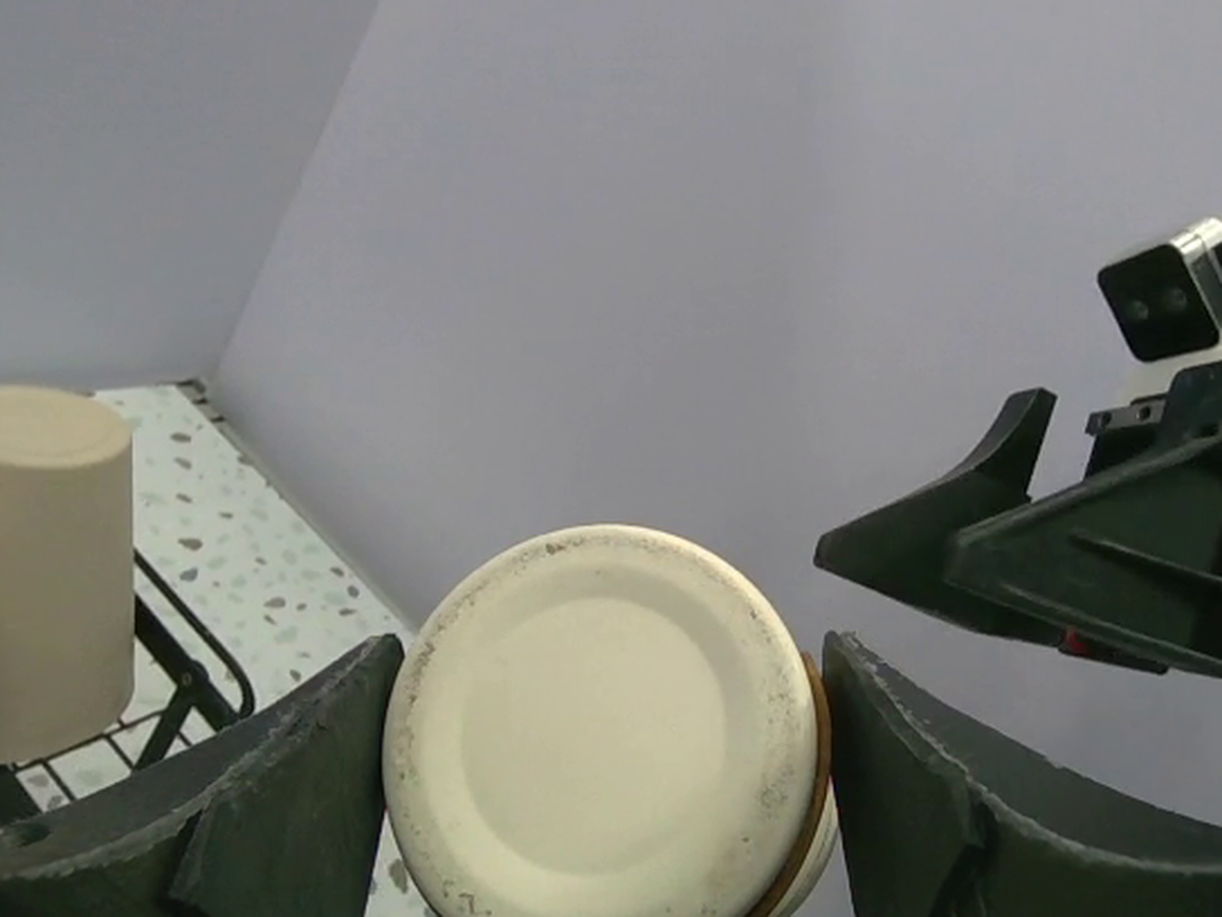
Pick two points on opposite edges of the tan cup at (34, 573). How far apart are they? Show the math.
True size ≈ 14.2 cm
Opposite edges: (34, 389), (34, 756)
Size in pixels = 756 − 389 = 367 px
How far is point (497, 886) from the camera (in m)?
0.118
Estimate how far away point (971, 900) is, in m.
0.082
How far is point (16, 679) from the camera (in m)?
0.323
